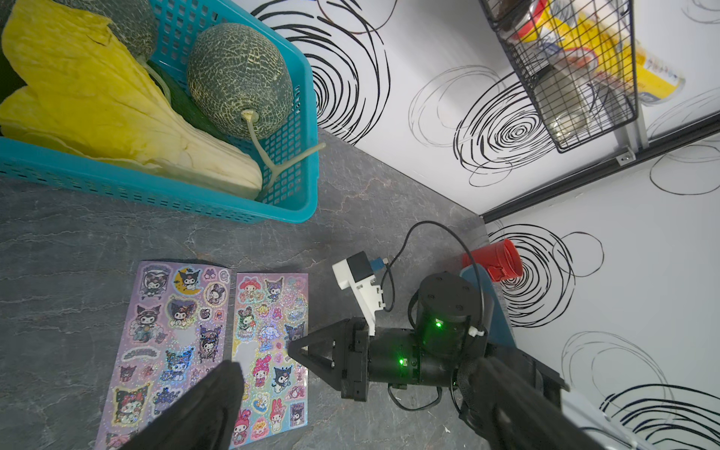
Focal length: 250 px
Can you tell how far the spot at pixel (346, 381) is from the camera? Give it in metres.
0.265 m
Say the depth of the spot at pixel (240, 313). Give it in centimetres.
29.9 cm
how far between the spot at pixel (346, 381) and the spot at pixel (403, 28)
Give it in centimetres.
47.8 cm
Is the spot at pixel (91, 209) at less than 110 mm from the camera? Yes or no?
no
